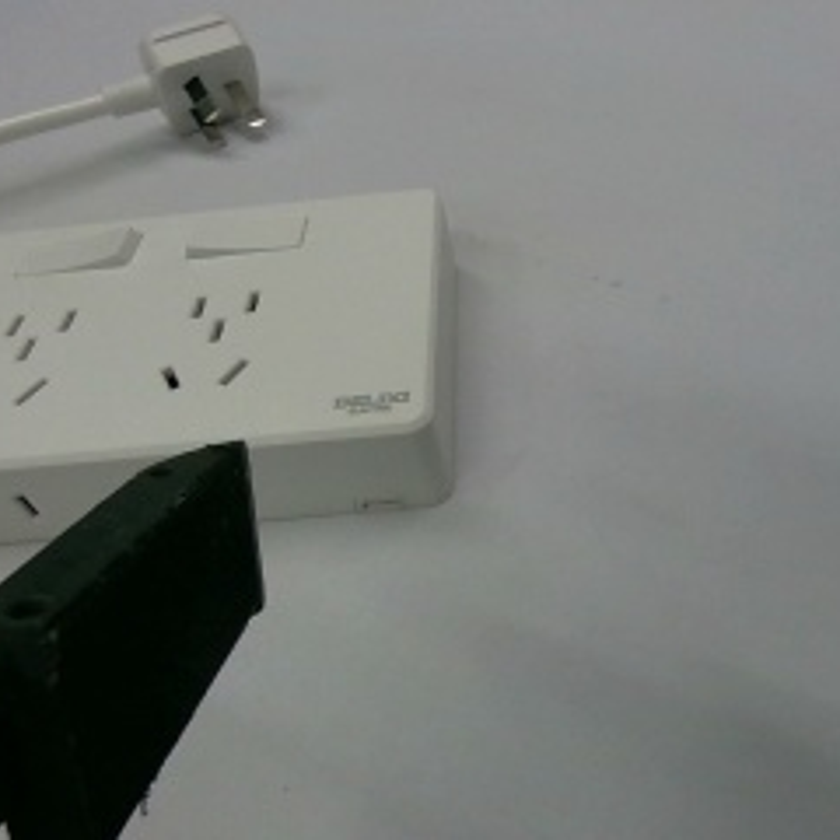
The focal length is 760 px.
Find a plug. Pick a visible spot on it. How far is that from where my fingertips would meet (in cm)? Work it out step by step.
Where the fingertips would meet: at (587, 463), depth ≈ 11.2 cm
Plug: at (197, 54), depth ≈ 26.2 cm
Forward = object depth - fingertip depth = 26.2 - 11.2 = 15.0 cm
Right of the fingertips ≈ -12.3 cm
Down from the fingertips ≈ -13.3 cm
Straight-line distance = √(forward² + right² + down²) = √(15.0² + (-12.3)² + (-13.3)²) = 23.5 cm
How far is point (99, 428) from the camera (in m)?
0.15
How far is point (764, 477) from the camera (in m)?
0.16
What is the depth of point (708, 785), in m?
0.12
